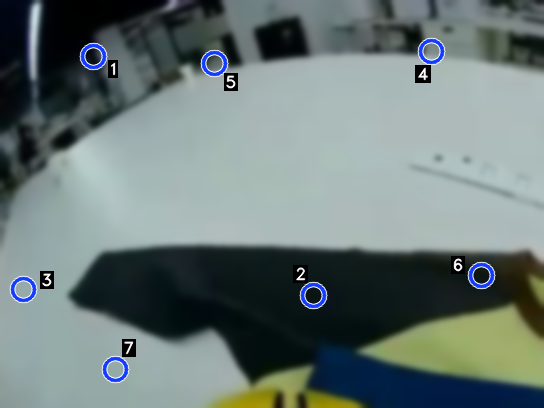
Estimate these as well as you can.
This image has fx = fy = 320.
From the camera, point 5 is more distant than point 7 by 187.9 inches.
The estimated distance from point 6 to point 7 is 12.3 inches.
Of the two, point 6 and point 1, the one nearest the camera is point 6.
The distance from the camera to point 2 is 9.0 inches.
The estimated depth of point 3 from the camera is 15.6 inches.
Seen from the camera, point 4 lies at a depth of 69.7 inches.
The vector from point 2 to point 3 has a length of 19.2 inches.
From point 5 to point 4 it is 159.7 inches.
